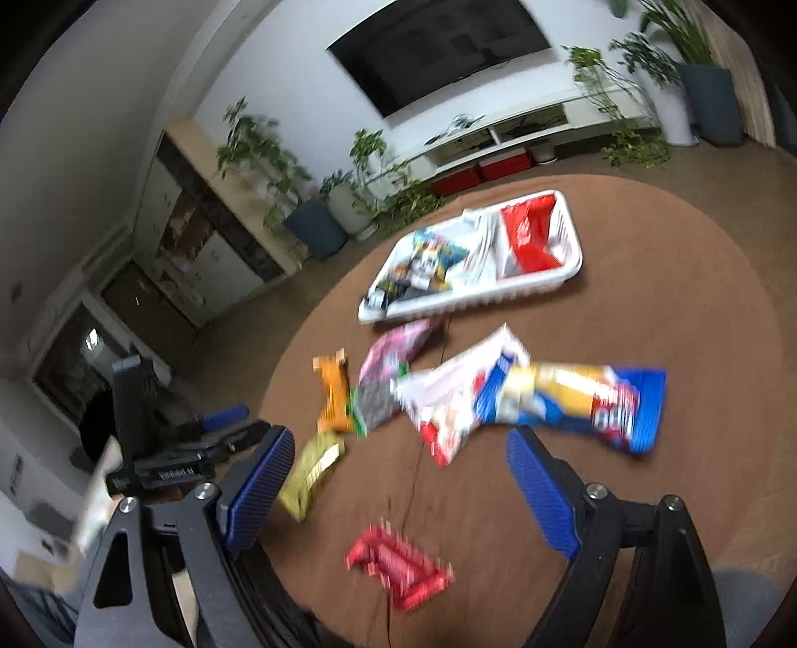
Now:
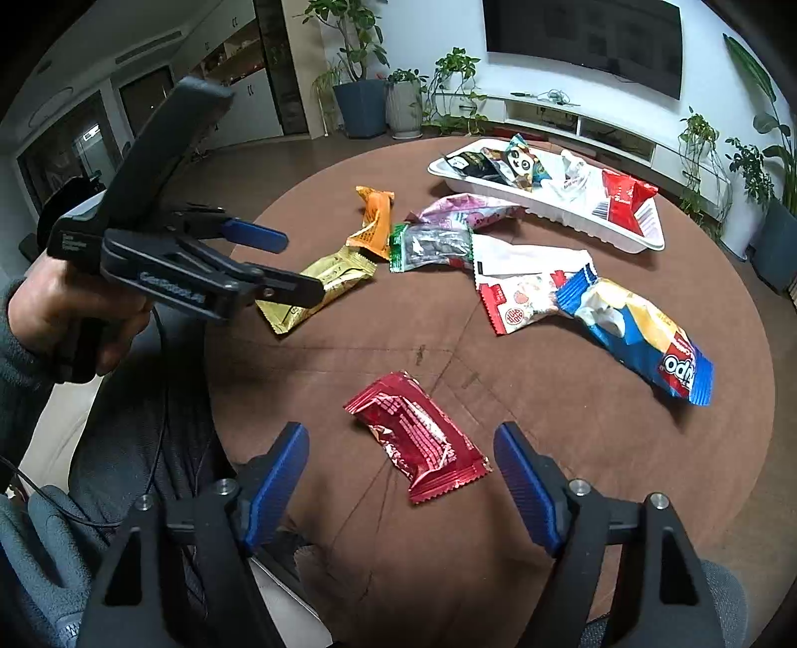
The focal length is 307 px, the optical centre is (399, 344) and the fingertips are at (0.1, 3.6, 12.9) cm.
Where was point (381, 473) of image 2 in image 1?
[382, 596]
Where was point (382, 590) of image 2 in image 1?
out of view
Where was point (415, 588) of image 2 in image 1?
out of view
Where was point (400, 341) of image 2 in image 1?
[375, 499]
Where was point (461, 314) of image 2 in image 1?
[411, 458]
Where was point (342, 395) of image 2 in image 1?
[348, 549]
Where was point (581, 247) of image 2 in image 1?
[503, 323]
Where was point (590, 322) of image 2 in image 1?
[514, 416]
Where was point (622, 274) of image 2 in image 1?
[550, 325]
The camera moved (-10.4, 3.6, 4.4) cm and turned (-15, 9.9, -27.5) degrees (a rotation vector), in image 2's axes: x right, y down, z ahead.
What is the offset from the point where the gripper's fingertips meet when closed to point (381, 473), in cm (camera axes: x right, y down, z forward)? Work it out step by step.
In image 1: (382, 596)
Lens distortion: too large to triangulate
Estimated depth ≈ 14.8 cm
Right of the camera ≈ -0.9 cm
Down from the camera ≈ 6.7 cm
From the fingertips = (right, down, depth) - fingertips = (-0.9, 6.7, 14.8) - (0.1, 3.6, 12.9) = (-1.0, 3.1, 1.9) cm
Is that point where the fingertips would close? no
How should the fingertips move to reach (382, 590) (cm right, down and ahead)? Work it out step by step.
In image 1: out of view, so can't triangulate
Estimated depth ≈ 11.3 cm
Right of the camera ≈ -0.8 cm
Down from the camera ≈ 11.9 cm
From the fingertips = (right, down, depth) - fingertips = (-0.8, 11.9, 11.3) - (0.1, 3.6, 12.9) = (-0.9, 8.3, -1.6) cm
Is that point where the fingertips would close? no
